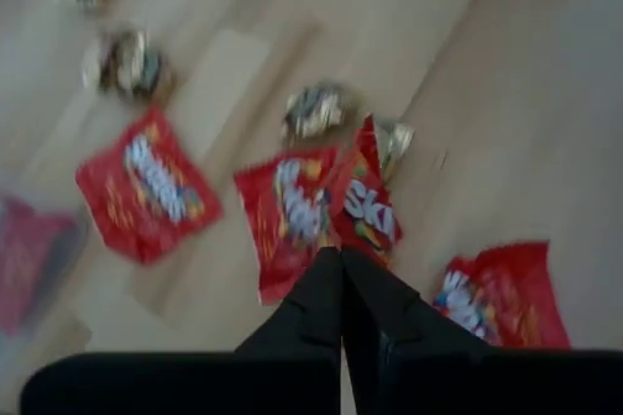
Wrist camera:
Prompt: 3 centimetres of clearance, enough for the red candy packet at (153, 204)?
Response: no

